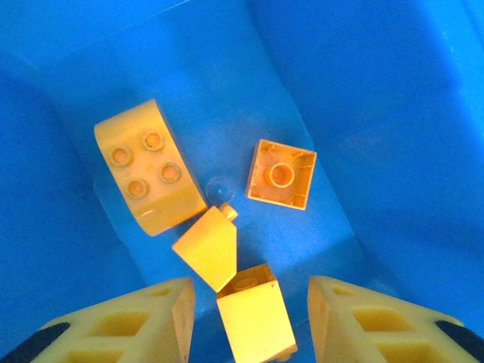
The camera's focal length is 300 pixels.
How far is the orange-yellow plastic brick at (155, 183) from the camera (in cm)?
14.2
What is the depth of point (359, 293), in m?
0.076
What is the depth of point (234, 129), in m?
0.176
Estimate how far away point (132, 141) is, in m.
0.134
